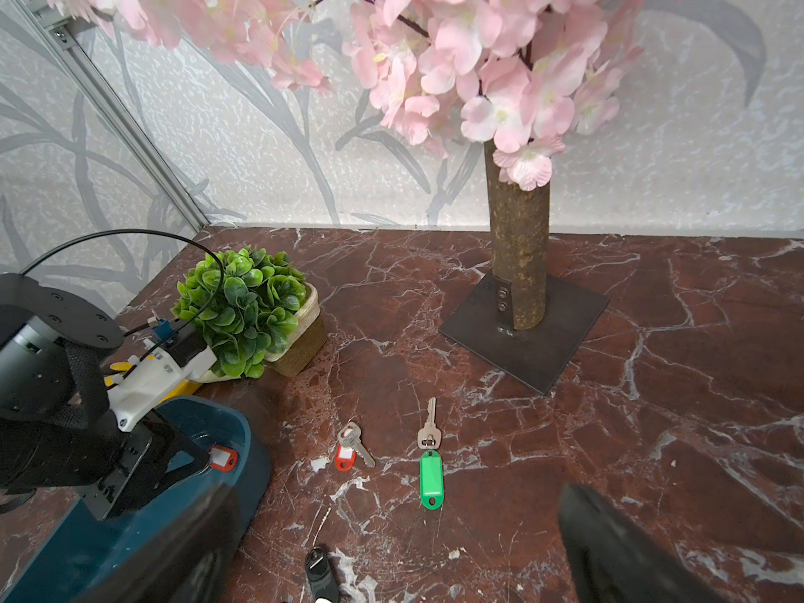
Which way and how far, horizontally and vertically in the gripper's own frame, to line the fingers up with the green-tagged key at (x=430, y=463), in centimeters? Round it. right by 3 cm and down by 19 cm
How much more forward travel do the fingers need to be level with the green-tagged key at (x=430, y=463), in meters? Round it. 0.17 m
